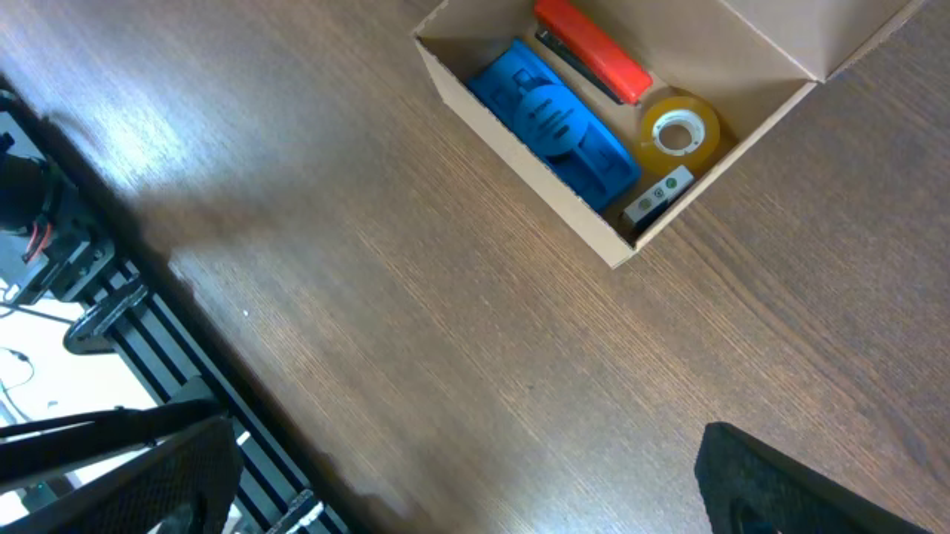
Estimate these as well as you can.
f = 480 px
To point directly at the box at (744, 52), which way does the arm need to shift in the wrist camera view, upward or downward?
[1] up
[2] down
1
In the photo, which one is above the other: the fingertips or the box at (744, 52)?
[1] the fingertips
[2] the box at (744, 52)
2
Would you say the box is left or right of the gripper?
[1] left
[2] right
2
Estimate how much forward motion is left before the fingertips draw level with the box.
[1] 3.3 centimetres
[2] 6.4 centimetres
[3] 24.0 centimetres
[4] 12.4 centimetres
3
